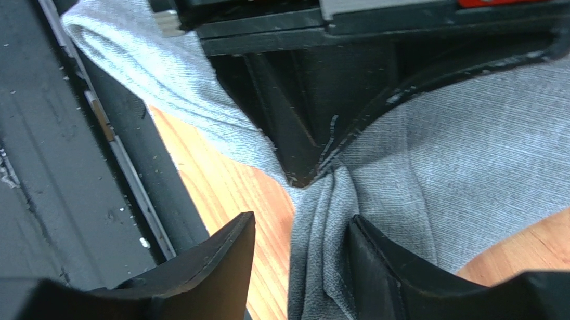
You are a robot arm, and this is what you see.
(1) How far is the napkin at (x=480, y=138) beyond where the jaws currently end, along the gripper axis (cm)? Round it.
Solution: 3 cm or so.
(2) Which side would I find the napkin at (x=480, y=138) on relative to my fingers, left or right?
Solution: That's right.
